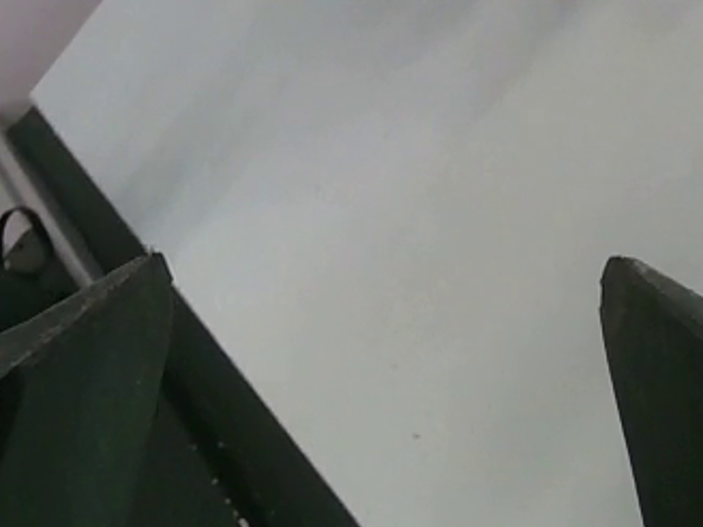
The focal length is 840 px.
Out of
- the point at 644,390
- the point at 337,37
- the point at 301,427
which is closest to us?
the point at 644,390

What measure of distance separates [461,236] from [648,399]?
0.265 metres

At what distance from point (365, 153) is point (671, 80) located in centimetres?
16.4

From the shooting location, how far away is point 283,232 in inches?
18.11

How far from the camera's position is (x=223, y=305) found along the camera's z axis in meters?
0.466

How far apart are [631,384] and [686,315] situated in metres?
0.025

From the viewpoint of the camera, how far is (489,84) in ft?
1.351

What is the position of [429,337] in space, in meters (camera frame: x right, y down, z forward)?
(0.035, 0.032, 0.377)

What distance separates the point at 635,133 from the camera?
0.352 meters

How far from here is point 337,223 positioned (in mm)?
439

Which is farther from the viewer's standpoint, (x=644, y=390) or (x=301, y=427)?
(x=301, y=427)

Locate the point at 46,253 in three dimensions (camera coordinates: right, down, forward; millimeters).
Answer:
(-207, -7, 580)

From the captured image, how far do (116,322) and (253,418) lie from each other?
1.006ft

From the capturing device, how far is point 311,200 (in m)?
0.457

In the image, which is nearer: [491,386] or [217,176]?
[491,386]

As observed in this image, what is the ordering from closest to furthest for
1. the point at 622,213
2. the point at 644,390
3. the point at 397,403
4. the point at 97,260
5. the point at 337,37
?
the point at 644,390 → the point at 622,213 → the point at 397,403 → the point at 337,37 → the point at 97,260

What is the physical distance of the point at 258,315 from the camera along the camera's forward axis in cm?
44.7

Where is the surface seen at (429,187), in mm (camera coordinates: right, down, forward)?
(39, -38, 410)

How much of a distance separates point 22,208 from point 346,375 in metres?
0.328

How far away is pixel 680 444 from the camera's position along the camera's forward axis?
0.111 m

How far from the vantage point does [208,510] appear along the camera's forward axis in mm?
409

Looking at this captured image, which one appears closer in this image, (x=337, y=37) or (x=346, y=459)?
(x=346, y=459)

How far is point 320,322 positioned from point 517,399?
116 mm
